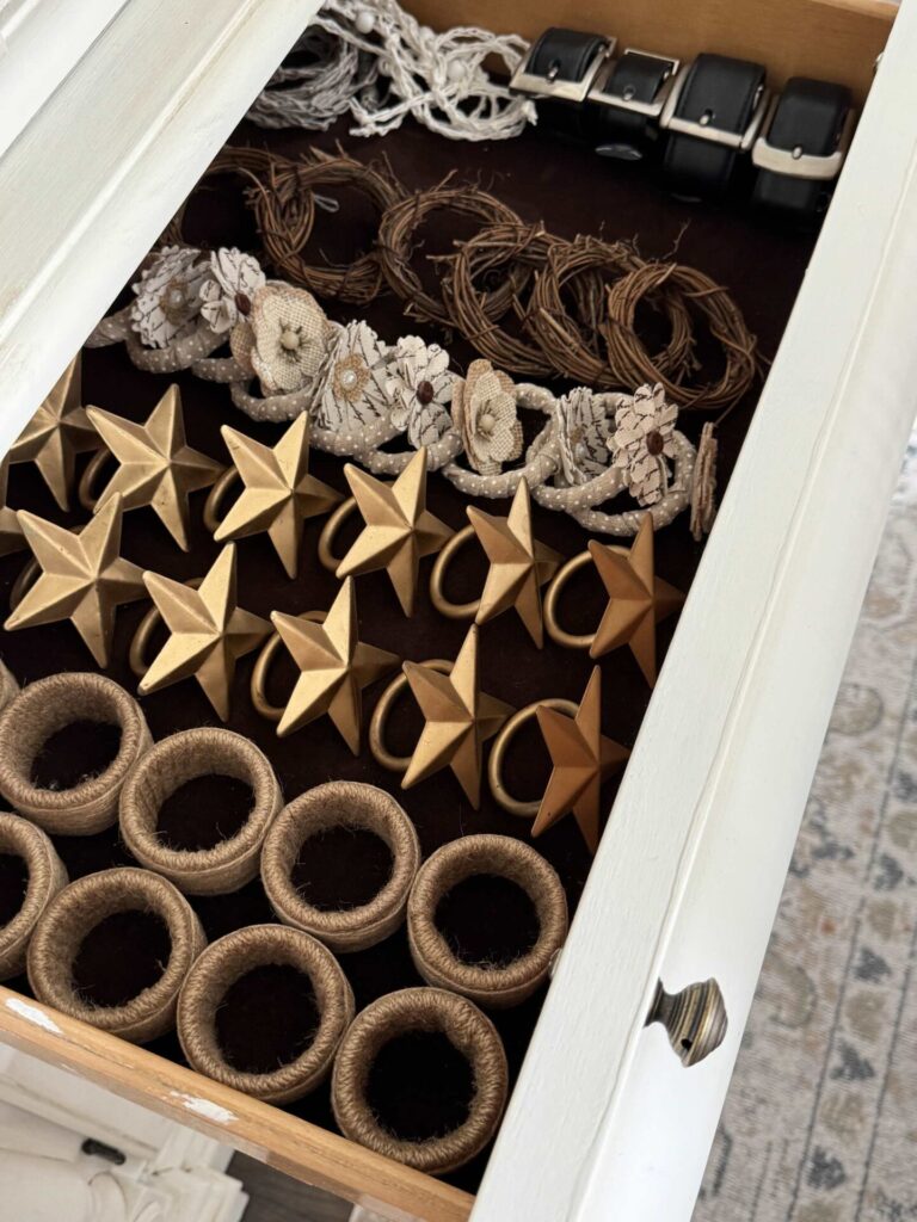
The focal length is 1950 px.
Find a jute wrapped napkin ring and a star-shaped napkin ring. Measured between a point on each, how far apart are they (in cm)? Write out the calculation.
Jute wrapped napkin ring: at (86, 919), depth ≈ 63.0 cm
Star-shaped napkin ring: at (566, 759), depth ≈ 63.3 cm
Gap in the image plane ≈ 16.3 cm
Depth gap = 63.3 - 63.0 = 0.3 cm
Total distance = sqrt(gap in the image plane^2 + depth gap^2) = sqrt(16.3^2 + 0.3^2) = 16.3 cm
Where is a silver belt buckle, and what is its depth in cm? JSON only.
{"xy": [800, 158], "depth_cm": 73.8}
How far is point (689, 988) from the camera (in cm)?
48.9
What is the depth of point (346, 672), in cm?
66.2
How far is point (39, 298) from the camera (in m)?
0.535
